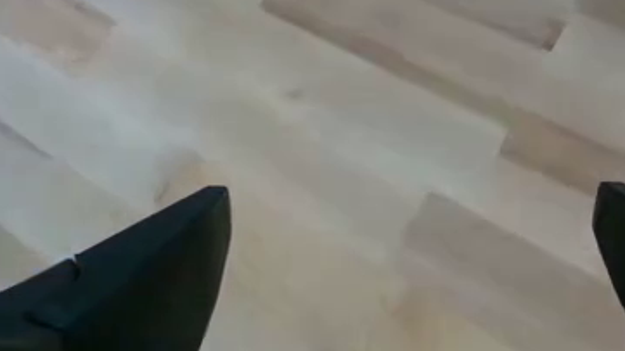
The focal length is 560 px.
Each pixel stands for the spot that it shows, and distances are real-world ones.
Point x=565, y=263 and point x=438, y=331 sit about 6.4cm from each other.
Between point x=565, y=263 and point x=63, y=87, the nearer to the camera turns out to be point x=565, y=263.
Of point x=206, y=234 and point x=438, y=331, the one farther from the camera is point x=438, y=331.
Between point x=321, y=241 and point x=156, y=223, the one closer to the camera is point x=156, y=223.
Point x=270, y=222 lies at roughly 29.0cm from the camera.
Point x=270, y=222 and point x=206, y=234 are 19.4cm apart.
